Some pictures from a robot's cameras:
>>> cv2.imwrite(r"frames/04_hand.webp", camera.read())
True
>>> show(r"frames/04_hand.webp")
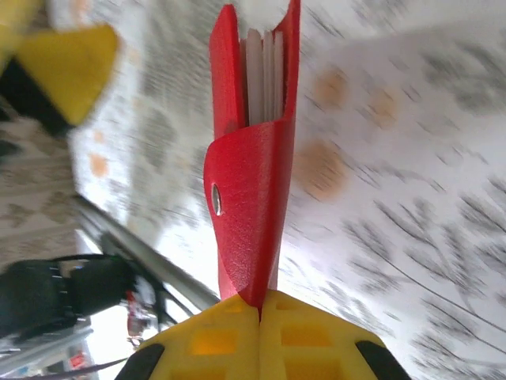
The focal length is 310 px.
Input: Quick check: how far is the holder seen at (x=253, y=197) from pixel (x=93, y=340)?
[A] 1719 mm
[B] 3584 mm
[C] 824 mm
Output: [C]
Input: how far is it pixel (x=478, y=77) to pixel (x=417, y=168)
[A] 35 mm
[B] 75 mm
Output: [A]
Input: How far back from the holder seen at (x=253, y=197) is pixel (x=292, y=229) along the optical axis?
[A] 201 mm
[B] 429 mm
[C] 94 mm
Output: [C]
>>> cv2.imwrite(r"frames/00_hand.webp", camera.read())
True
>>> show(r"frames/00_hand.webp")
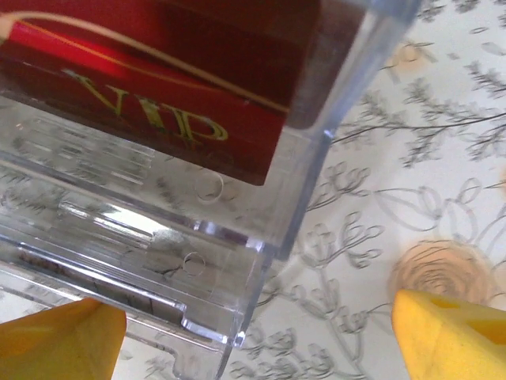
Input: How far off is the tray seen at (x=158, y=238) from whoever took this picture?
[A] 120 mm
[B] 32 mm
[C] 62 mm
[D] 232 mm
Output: [A]
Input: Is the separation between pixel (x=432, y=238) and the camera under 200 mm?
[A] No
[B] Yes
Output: [B]
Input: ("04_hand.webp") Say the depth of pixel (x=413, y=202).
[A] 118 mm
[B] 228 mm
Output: [A]
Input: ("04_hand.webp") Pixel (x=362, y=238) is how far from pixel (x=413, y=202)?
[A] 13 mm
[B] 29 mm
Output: [B]
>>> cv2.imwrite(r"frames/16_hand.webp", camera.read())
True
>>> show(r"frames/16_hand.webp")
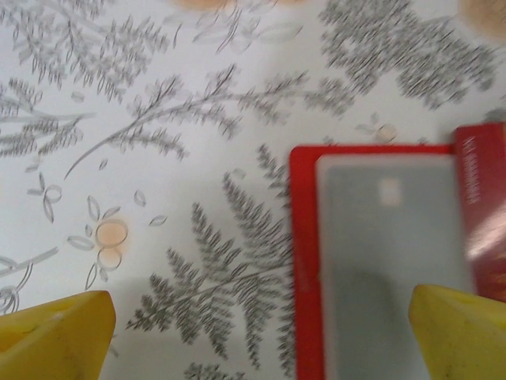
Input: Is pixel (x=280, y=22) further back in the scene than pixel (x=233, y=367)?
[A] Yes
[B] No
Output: [A]
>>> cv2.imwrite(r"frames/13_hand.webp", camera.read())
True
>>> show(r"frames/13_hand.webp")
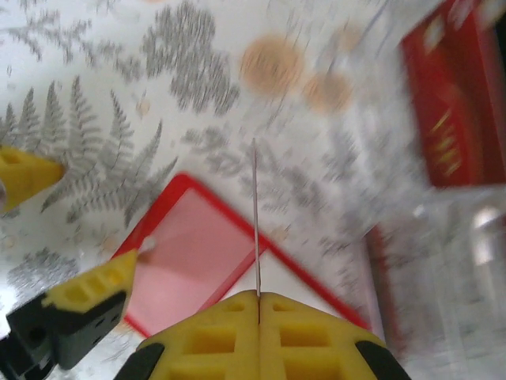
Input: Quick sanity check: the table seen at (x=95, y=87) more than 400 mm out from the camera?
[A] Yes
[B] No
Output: [B]
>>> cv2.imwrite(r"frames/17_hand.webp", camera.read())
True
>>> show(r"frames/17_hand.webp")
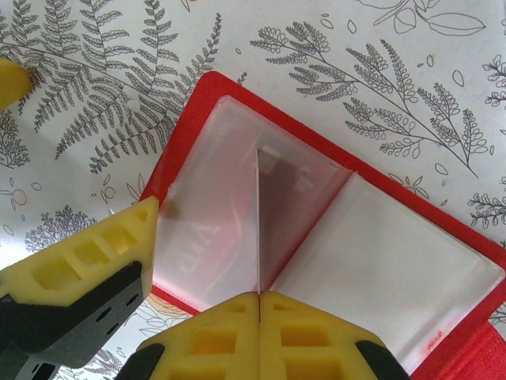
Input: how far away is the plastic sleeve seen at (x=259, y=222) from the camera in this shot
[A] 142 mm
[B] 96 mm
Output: [A]
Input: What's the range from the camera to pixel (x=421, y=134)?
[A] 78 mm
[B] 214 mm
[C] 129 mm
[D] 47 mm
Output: [C]
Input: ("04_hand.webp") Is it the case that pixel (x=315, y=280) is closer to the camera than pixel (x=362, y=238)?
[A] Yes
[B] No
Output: [B]
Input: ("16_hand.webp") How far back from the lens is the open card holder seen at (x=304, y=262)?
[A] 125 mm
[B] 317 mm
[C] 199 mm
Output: [A]
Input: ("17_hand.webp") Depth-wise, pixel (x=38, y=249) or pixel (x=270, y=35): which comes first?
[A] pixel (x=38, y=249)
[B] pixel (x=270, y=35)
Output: [B]
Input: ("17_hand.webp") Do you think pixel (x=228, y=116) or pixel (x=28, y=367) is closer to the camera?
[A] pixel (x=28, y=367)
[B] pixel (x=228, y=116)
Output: [A]
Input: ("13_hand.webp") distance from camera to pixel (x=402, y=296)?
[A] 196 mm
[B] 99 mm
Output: [A]
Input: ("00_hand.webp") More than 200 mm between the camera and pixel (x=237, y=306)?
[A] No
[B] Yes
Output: [A]
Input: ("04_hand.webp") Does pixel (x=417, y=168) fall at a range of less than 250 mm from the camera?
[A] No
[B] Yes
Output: [B]
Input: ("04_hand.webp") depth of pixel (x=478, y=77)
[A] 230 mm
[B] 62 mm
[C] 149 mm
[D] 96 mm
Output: [D]
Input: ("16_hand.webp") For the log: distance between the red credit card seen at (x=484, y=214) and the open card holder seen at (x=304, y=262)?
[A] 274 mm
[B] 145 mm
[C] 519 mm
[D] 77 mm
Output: [D]
